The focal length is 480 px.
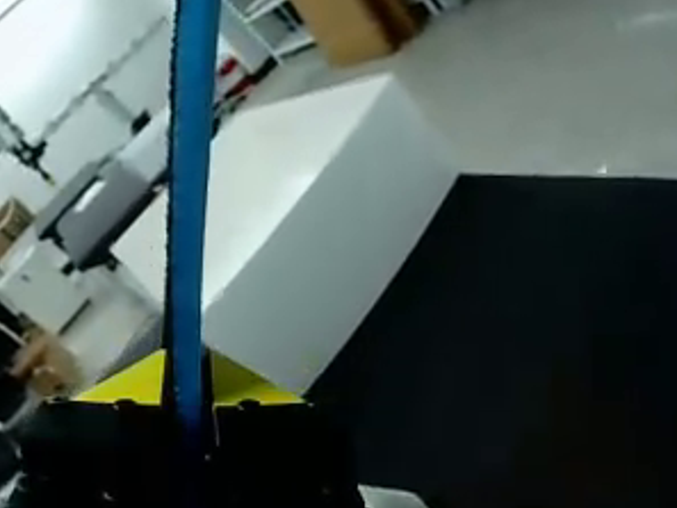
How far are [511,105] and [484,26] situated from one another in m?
0.900

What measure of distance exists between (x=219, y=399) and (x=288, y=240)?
1.000ft

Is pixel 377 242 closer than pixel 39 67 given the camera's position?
Yes

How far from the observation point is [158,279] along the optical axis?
465 millimetres

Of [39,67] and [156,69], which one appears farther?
[156,69]

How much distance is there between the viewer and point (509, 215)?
0.443m

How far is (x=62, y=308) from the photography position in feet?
10.889

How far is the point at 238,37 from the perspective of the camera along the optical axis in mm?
4756

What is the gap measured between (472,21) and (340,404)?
2.798 metres

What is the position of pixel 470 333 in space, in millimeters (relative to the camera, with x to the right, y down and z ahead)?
(111, 66, 386)

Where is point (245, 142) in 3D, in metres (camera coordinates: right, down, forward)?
(-0.120, -0.146, 0.610)

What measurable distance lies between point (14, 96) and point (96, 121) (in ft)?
2.919

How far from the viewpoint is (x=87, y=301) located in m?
3.495

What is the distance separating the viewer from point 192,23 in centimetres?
7.4

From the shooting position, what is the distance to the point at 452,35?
8.831 ft

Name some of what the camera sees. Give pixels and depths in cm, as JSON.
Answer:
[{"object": "insole", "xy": [199, 101], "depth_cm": 7.8}]

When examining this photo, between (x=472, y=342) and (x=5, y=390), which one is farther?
(x=5, y=390)

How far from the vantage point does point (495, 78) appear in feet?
6.879
